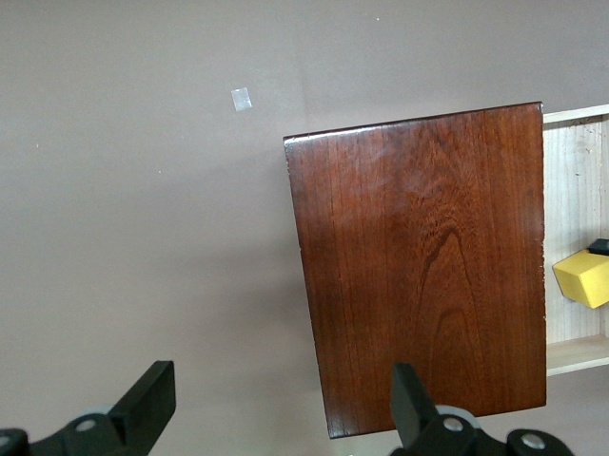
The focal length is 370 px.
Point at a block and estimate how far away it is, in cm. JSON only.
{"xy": [582, 275], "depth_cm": 44.5}
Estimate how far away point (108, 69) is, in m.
0.528
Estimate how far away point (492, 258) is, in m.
0.386
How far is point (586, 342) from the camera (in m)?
0.505
